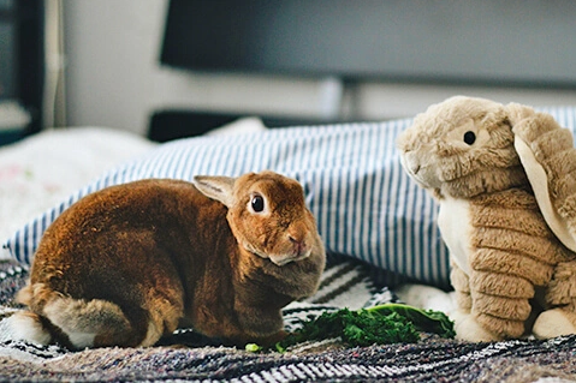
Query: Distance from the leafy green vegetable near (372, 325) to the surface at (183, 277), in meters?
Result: 0.188 m
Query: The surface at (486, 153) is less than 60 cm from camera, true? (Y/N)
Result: N
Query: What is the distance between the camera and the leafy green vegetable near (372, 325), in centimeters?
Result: 103.0 cm
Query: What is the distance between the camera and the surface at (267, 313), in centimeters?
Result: 99.4 cm
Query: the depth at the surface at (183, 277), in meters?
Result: 0.979 m
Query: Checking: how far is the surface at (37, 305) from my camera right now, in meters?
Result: 0.957 m
